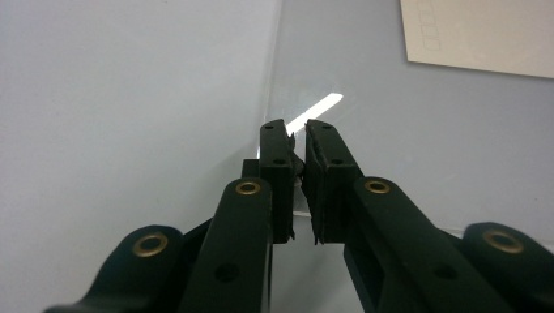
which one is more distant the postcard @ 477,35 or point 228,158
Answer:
postcard @ 477,35
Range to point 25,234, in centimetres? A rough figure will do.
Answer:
10
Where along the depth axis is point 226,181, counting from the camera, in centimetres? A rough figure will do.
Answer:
12
